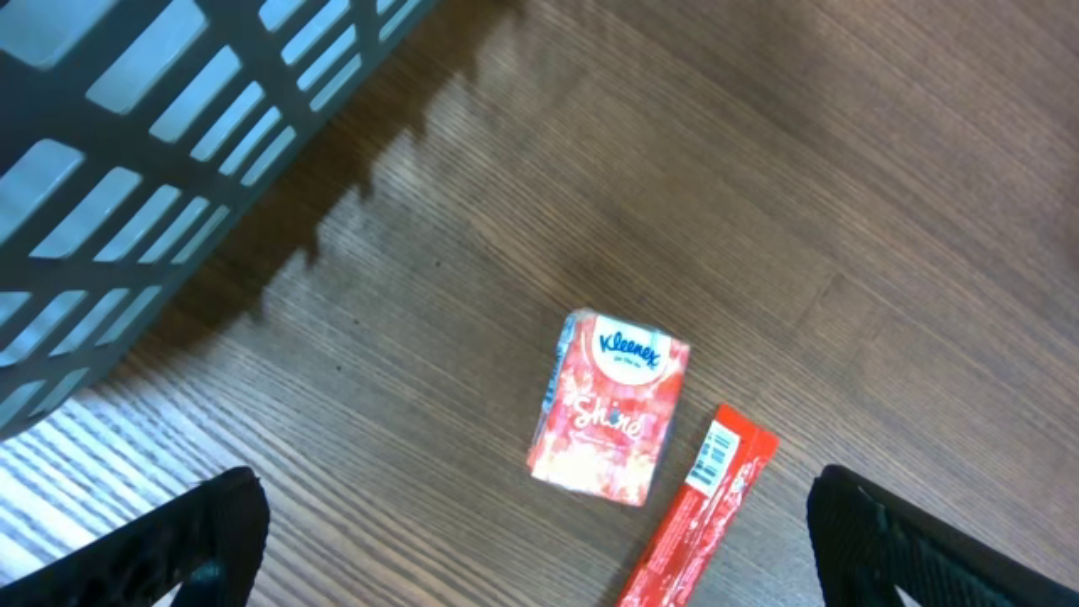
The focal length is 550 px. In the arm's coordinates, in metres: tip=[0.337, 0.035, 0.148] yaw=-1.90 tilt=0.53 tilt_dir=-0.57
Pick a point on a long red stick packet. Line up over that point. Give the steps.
Long red stick packet: at (739, 445)
Where the gripper would land: (490, 394)
Offset right in the picture ≈ 0.123 m
Offset up in the picture ≈ -0.027 m
Picture right, in the arm's axes = (cos(yaw), sin(yaw)) = (cos(-1.90), sin(-1.90)) = (-0.323, -0.946)
Picture up, in the arm's axes = (-sin(yaw), cos(yaw)) = (0.946, -0.323)
Move = offset right × picture right + offset up × picture up = 0.123 × (-0.323, -0.946) + (-0.027) × (0.946, -0.323) = (-0.065, -0.108) m
New position = tip + move = (0.337, 0.035) + (-0.065, -0.108) = (0.272, -0.073) m
Distance to move = √((-0.065)² + (-0.108)²) = 0.126 m
Already lined up (within 0.02 m)? 0.126 ≥ 0.02, so no
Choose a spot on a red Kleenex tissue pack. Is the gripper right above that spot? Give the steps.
Red Kleenex tissue pack: at (619, 368)
Where the gripper would land: (490, 394)
Offset right in the picture ≈ 0.053 m
Offset up in the picture ≈ 0.014 m
Picture right, in the arm's axes = (cos(yaw), sin(yaw)) = (cos(-1.90), sin(-1.90)) = (-0.323, -0.946)
Picture up, in the arm's axes = (-sin(yaw), cos(yaw)) = (0.946, -0.323)
Move = offset right × picture right + offset up × picture up = 0.053 × (-0.323, -0.946) + 0.014 × (0.946, -0.323) = (-0.004, -0.055) m
New position = tip + move = (0.337, 0.035) + (-0.004, -0.055) = (0.333, -0.020) m
Distance to move = √((-0.004)² + (-0.055)²) = 0.055 m
Lined up (within 0.02 m)? 0.055 ≥ 0.02, so no
